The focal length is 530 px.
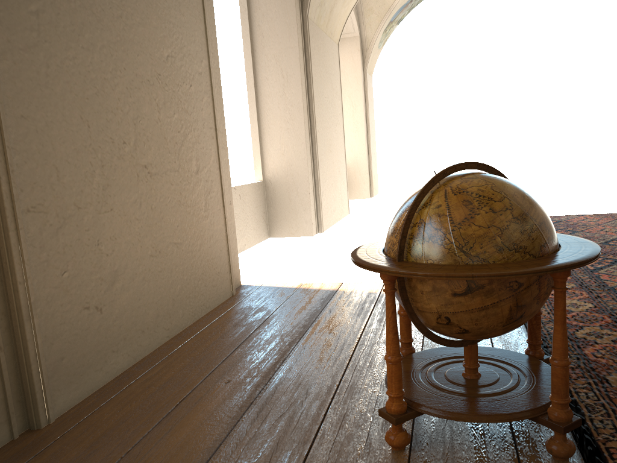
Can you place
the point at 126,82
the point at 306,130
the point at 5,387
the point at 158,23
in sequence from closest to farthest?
1. the point at 5,387
2. the point at 126,82
3. the point at 158,23
4. the point at 306,130

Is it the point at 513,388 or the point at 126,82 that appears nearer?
the point at 513,388

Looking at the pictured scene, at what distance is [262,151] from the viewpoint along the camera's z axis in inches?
409

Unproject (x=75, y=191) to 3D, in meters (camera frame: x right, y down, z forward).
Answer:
(-1.61, -0.35, 3.68)

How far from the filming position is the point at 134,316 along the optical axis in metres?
4.31

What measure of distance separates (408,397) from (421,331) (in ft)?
1.18

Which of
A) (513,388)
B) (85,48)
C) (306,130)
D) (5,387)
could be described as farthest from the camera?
(306,130)

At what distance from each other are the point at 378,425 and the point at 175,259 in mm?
2692

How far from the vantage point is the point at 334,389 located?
11.6 ft

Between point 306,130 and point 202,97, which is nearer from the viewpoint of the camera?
point 202,97

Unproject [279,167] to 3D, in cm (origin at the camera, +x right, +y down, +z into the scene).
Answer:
(-57, -145, 1038)

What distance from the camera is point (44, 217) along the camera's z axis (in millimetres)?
3395

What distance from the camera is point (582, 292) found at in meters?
5.24

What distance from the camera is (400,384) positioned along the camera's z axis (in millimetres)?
2723

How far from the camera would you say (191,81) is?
5.44 m

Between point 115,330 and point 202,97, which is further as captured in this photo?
point 202,97

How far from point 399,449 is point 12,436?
229 cm

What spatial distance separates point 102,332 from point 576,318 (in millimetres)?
3816

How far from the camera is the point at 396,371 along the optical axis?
2700mm

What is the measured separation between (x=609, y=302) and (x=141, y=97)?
4.51 meters

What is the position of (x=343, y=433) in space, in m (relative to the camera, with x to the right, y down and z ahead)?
(0.19, 1.07, 2.99)

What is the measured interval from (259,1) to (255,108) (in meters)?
1.93

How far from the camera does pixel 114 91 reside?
4167 mm
